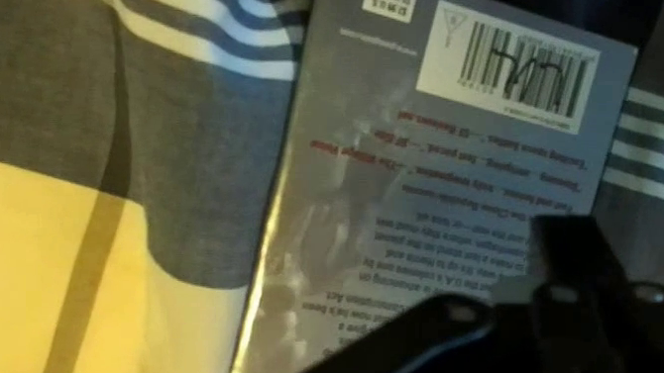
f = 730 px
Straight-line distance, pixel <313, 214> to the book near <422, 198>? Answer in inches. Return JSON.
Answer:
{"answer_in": 1.4}
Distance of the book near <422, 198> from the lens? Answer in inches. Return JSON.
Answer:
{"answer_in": 9.3}
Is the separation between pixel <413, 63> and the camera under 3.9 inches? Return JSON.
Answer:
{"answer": false}
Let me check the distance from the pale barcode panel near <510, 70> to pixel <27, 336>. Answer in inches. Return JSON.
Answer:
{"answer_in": 7.0}
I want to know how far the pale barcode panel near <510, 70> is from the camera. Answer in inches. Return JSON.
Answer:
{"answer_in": 9.1}
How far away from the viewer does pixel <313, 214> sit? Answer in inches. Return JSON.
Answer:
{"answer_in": 9.2}
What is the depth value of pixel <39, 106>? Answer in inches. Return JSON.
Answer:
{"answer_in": 9.3}
